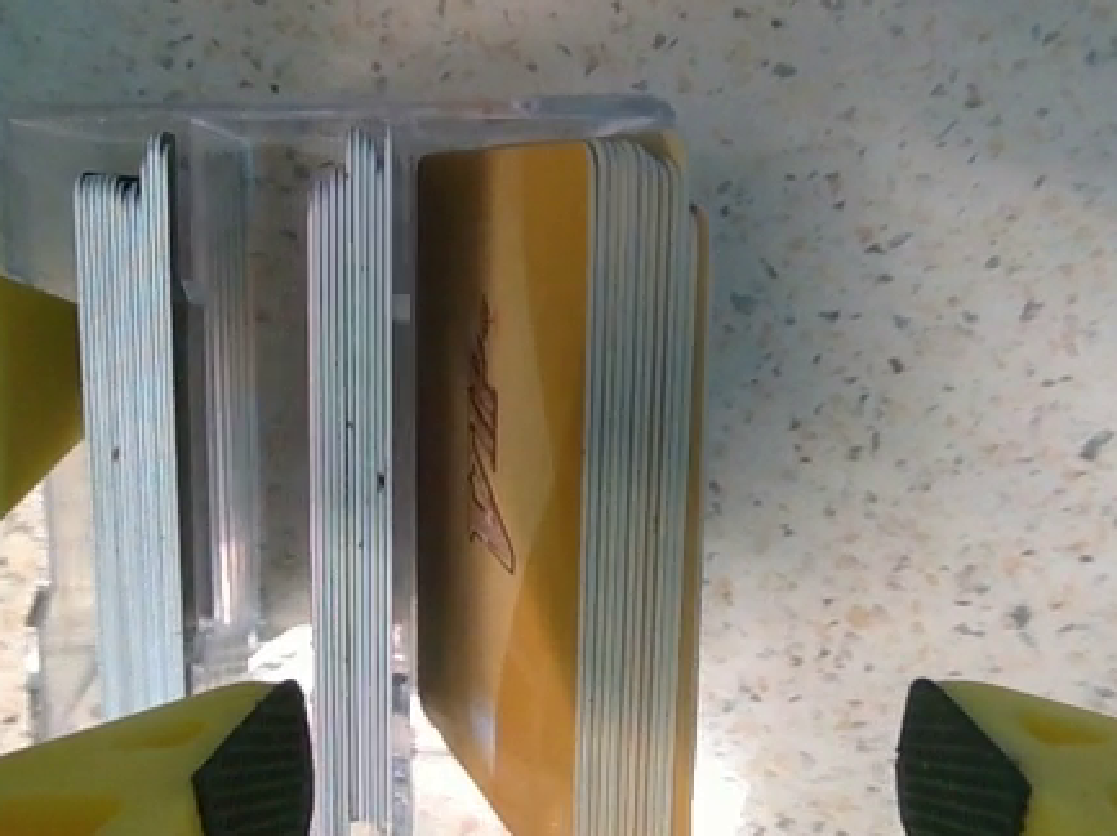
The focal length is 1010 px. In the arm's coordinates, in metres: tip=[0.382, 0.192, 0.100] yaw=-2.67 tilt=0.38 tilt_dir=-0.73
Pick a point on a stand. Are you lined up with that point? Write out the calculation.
Stand: pixel (365, 501)
Spot straight below the gripper: (626, 656)
Gap right in the picture ≈ -0.033 m
Gap up in the picture ≈ 0.015 m
Picture right, in the arm's axes = (cos(yaw), sin(yaw)) = (cos(-2.67), sin(-2.67)) = (-0.891, -0.454)
Picture up, in the arm's axes = (-sin(yaw), cos(yaw)) = (0.454, -0.891)
Move = gap right × picture right + gap up × picture up = -0.033 × (-0.891, -0.454) + 0.015 × (0.454, -0.891) = (0.036, 0.002) m
Target = tip + move = (0.382, 0.192) + (0.036, 0.002) = (0.418, 0.194) m
Length of the move = √(0.036² + 0.002²) = 0.036 m
Lined up (within 0.02 m)? 0.036 ≥ 0.02, so no
